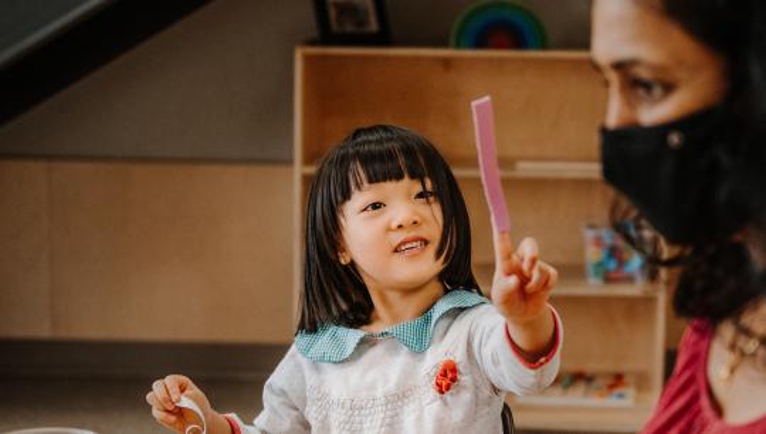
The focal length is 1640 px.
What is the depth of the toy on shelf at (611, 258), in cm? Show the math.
Endpoints: (584, 261), (645, 261)
Actual size: about 12.7 cm
Size in the image = 645 - 584 = 61 px
Depth = focal length * actual size / size in the image = 1640 * 12.7 / 61 = 341.4 cm
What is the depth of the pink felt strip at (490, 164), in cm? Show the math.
Endpoints: (480, 98), (500, 232)
Actual size: about 11.0 cm
Size in the image = sqrt((500 - 480)^2 + (232 - 98)^2) = 135 px
Depth = focal length * actual size / size in the image = 1640 * 11.0 / 135 = 133.6 cm
